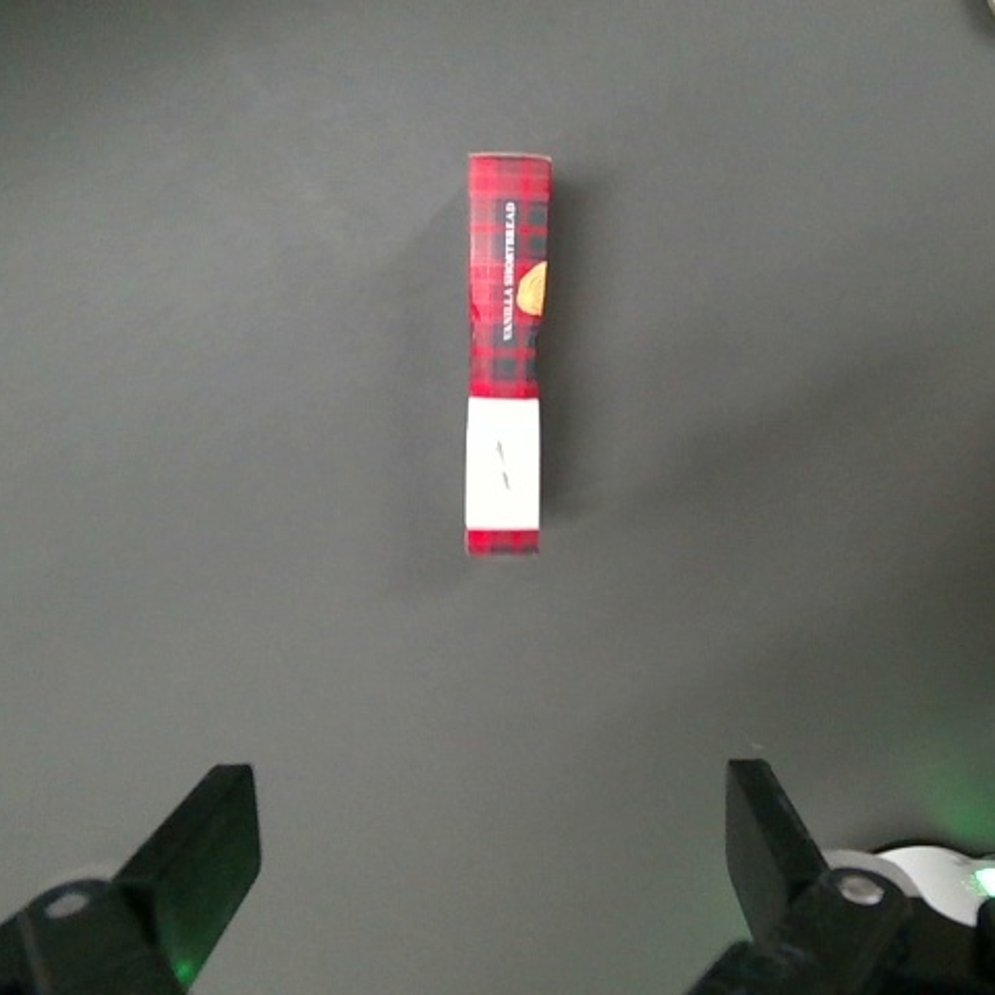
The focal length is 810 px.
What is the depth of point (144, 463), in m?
0.52
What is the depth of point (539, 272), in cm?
40.7
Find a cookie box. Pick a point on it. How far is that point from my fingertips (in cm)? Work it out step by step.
Where the fingertips would meet: pixel (485, 766), depth ≈ 16.3 cm
Cookie box: pixel (504, 351), depth ≈ 41.6 cm
Ahead = object depth − fingertip depth = 41.6 − 16.3 = 25.3 cm
Right of the fingertips ≈ -0.9 cm
Down from the fingertips ≈ -13.4 cm
Straight-line distance = √(ahead² + right² + down²) = √(25.3² + (-0.9)² + (-13.4)²) = 28.6 cm
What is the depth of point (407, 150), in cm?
47.6
